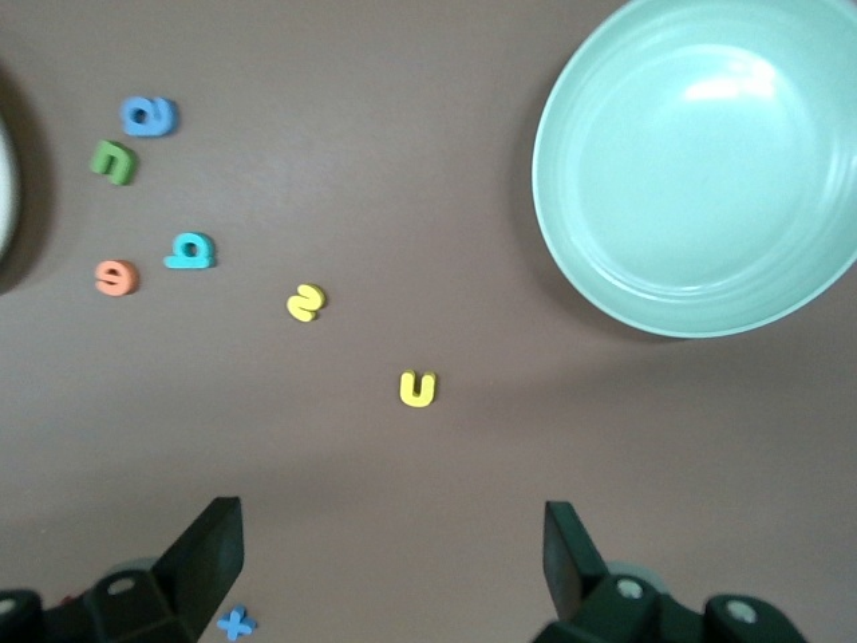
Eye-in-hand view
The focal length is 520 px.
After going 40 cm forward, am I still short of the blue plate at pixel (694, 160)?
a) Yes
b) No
b

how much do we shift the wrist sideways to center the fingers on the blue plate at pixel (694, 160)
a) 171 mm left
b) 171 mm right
b

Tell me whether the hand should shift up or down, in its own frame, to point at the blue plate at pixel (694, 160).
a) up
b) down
a

